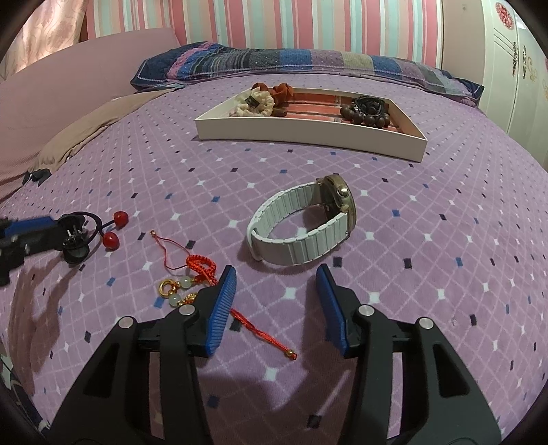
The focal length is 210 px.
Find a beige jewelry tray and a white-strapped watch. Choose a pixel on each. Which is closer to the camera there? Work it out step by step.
Beige jewelry tray: pixel (408, 144), depth ≈ 21.5 cm
White-strapped watch: pixel (329, 190), depth ≈ 13.7 cm
Depths: 13.7 < 21.5
Closer: white-strapped watch
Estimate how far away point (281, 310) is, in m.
0.11
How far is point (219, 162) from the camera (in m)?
0.23
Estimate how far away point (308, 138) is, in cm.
25.3
